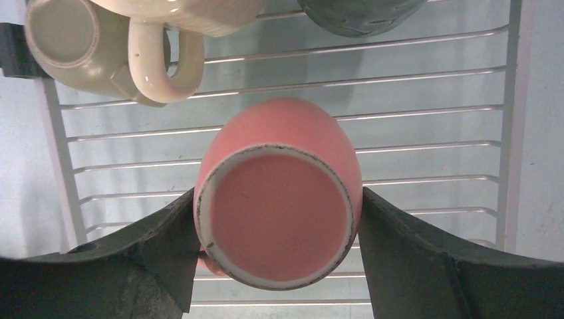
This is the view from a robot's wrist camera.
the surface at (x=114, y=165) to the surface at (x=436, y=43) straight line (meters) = 0.296
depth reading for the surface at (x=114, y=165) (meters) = 0.263
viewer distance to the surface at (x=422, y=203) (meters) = 0.246
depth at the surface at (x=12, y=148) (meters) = 0.269
